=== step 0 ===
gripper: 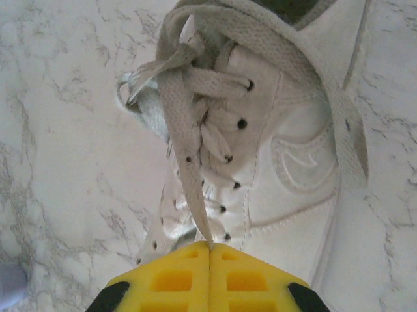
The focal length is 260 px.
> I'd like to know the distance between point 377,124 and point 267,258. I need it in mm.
106 mm.
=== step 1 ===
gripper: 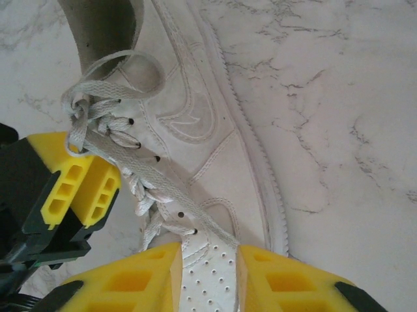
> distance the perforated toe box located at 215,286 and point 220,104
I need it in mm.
118 mm.
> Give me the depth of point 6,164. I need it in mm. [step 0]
297 mm.
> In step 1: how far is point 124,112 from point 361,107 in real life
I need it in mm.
151 mm.
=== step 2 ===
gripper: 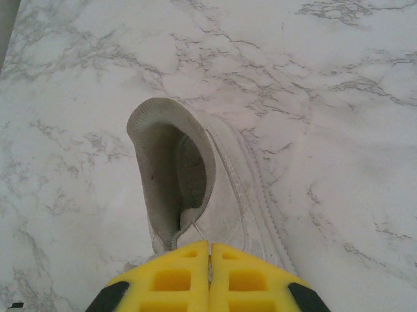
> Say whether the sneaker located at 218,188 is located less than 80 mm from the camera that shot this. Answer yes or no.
No.
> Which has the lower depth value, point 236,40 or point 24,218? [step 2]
Point 236,40.
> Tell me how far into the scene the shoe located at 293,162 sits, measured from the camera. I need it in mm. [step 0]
104 mm.
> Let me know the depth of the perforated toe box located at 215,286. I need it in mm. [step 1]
162 mm.
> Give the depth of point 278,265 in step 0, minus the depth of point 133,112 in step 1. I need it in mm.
-22 mm.
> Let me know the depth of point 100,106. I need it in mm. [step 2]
361 mm.
